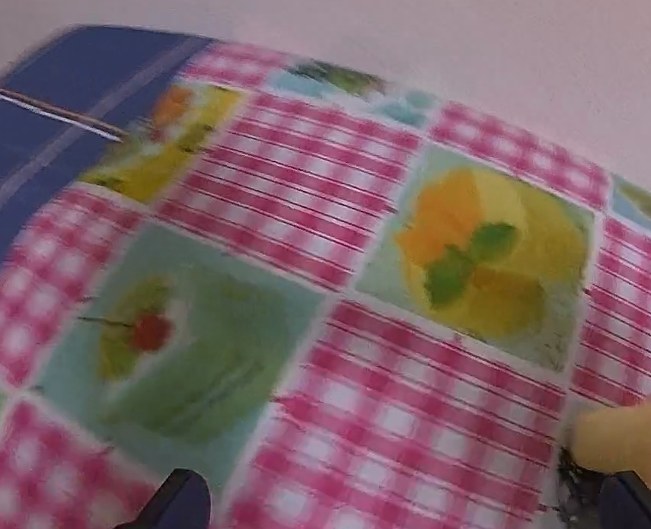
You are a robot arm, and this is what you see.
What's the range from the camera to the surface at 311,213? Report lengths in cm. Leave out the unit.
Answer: 25.5
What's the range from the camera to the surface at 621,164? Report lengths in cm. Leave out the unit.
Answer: 26.8
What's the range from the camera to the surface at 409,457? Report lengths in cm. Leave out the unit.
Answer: 18.0
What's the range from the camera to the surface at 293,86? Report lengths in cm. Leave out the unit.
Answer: 31.3
